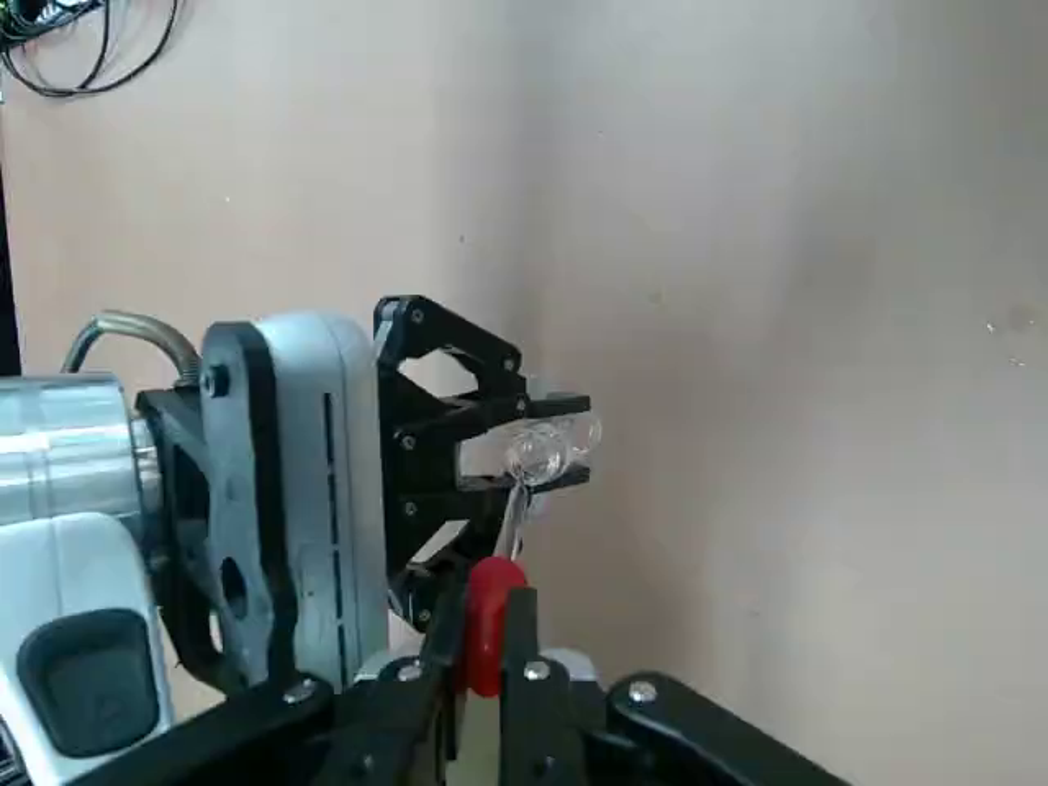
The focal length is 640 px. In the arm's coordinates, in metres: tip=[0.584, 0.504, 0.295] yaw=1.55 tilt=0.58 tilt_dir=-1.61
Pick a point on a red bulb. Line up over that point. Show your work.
Red bulb: pixel (487, 609)
Going straight down, the gripper lands at: (768, 440)
Gap right in the picture ≈ 0.007 m (as if seen from straight overhead; perspective puts the point's pixel left of the landing spot)
Gap up in the picture ≈ 0.008 m (as if seen from straight overhead; perspective puts the point's pixel below the landing spot)
Picture right, in the arm's axes = (cos(yaw), sin(yaw)) = (cos(1.55), sin(1.55)) = (0.021, 1.000)
Picture up, in the arm's axes = (-sin(yaw), cos(yaw)) = (-1.000, 0.021)
Move = gap right × picture right + gap up × picture up = 0.007 × (0.021, 1.000) + 0.008 × (-1.000, 0.021) = (-0.008, 0.007) m
Target = tip + move = (0.584, 0.504) + (-0.008, 0.007) = (0.576, 0.511) m
Length of the move = √((-0.008)² + 0.007²) = 0.011 m
Lined up to begin with (within 0.02 m)? 0.011 < 0.02, so yes
